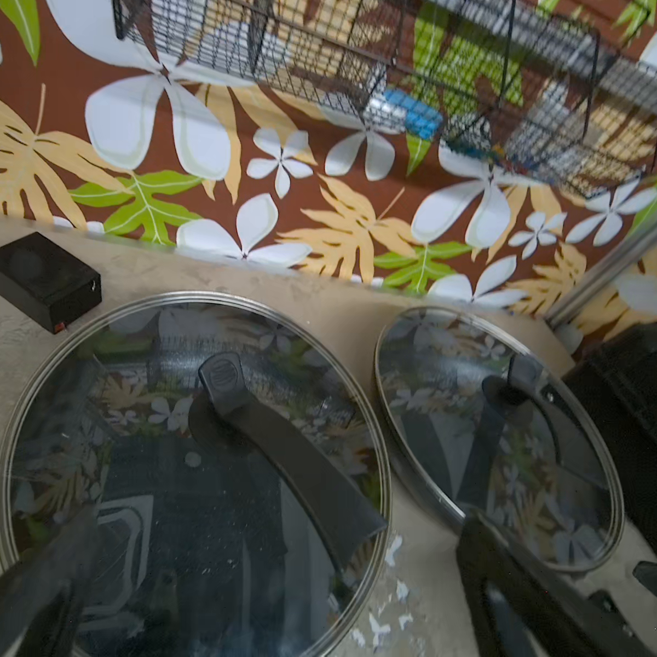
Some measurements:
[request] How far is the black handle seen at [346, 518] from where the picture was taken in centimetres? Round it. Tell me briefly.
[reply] About 20cm from the camera.
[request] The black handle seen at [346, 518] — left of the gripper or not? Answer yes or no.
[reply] No.
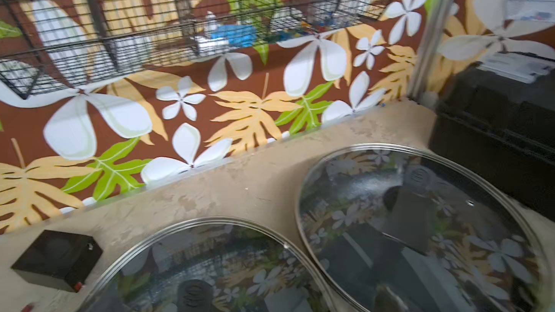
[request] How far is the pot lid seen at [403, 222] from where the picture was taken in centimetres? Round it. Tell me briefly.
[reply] About 26cm from the camera.
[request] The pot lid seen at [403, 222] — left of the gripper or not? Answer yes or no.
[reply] No.
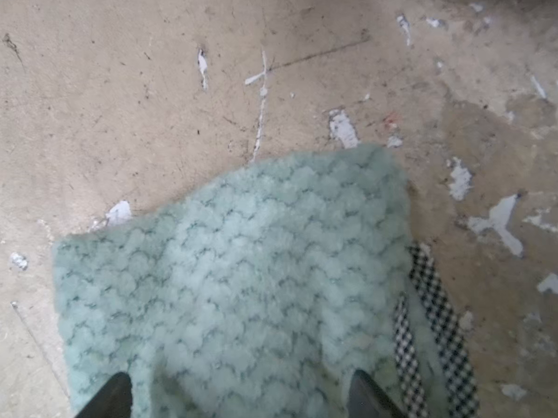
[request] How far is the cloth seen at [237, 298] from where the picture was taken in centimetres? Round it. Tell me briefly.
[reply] About 11cm from the camera.
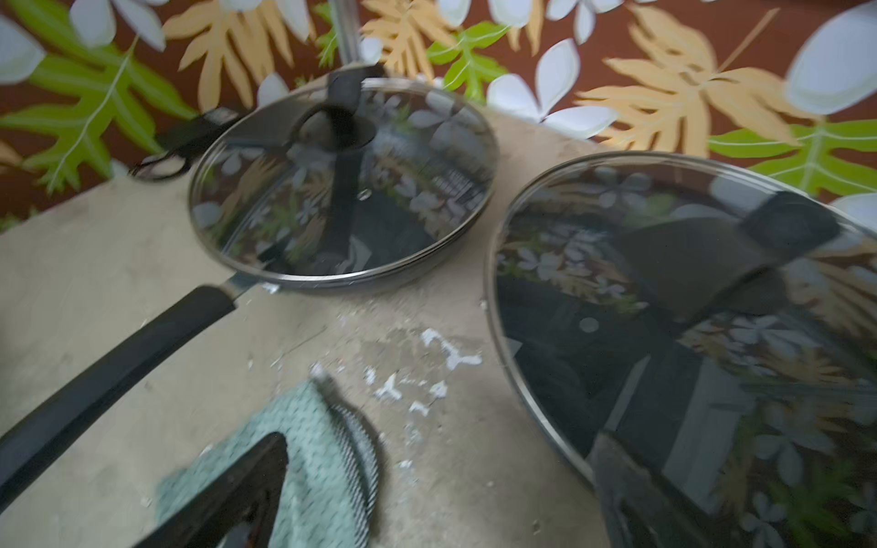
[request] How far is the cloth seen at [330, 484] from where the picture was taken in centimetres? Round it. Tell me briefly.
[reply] About 23cm from the camera.
